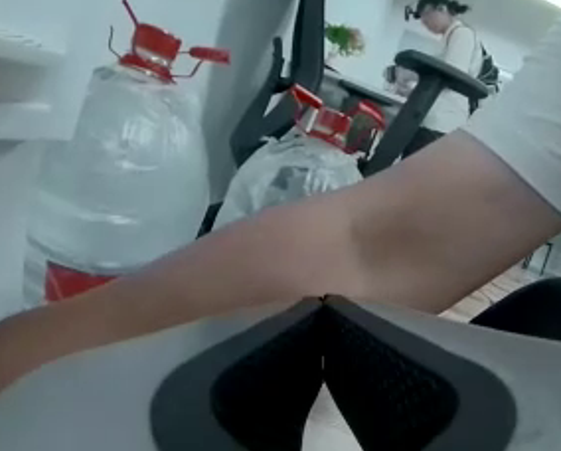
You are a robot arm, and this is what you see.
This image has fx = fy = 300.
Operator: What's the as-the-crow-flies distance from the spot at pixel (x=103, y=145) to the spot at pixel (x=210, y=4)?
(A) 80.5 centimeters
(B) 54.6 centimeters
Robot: (B) 54.6 centimeters
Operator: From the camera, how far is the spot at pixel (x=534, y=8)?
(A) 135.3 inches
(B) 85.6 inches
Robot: (B) 85.6 inches
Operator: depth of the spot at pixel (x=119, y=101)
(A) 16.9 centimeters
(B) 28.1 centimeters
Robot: (B) 28.1 centimeters
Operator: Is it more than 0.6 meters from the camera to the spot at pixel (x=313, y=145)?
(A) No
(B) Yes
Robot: (A) No
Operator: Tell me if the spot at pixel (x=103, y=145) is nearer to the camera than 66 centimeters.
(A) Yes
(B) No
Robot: (A) Yes
